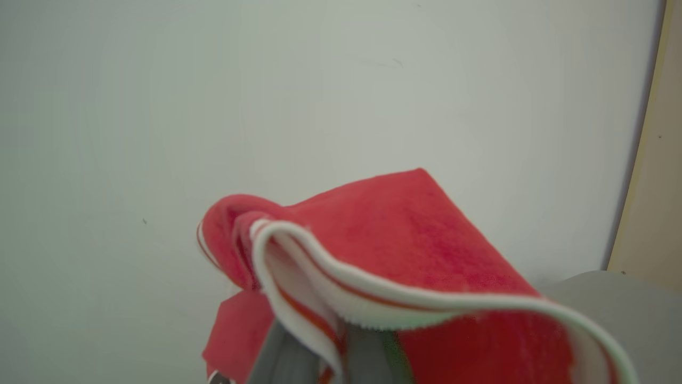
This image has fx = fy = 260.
1. For this image, determine the depth of the spot at pixel (x=295, y=84). (in inches) Just the number.
15.5
2. What's the z-distance of the spot at pixel (x=246, y=175) from the camera? (in inches) Just the number.
16.0
3. For the log: distance between the spot at pixel (x=428, y=93) and the spot at pixel (x=246, y=175)? (in inches) Just the number.
14.1
4. If I drew a straight line from the spot at pixel (x=147, y=178) to the spot at pixel (x=497, y=173), how long would it be? (in inches) Just the number.
26.8
5. Compare the spot at pixel (x=147, y=178) with the spot at pixel (x=497, y=173): which one is closer to the camera?
spot at pixel (x=147, y=178)
6. Estimate the distance between the camera and the spot at pixel (x=428, y=93). (in inches) Just the number.
18.6
7. i need the depth for the spot at pixel (x=211, y=305)
(in inches) Just the number.
17.4
